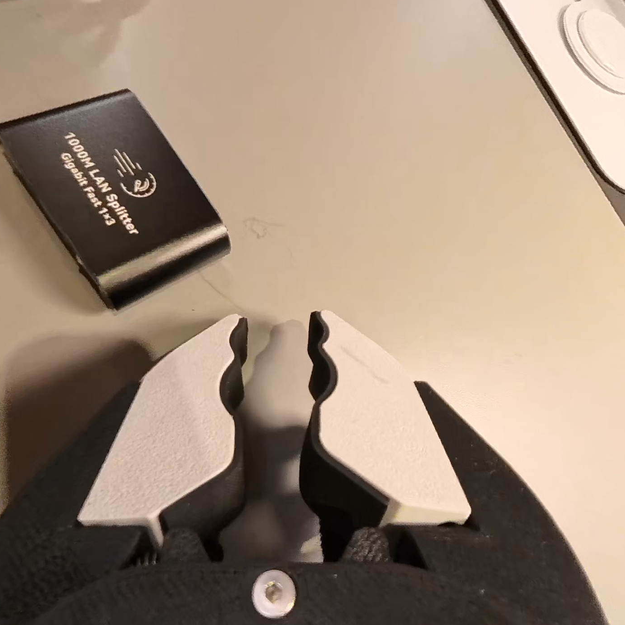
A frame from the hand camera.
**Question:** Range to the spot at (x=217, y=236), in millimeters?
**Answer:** 139 millimeters

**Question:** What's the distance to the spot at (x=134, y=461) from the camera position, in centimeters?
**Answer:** 6.7 centimeters

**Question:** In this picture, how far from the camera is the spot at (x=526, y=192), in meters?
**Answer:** 0.249 meters

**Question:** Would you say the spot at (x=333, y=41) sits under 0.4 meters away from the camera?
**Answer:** yes

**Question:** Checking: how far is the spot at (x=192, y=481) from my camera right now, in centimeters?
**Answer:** 6.5 centimeters

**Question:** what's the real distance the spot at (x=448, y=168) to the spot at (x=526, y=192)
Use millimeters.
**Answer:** 59 millimeters

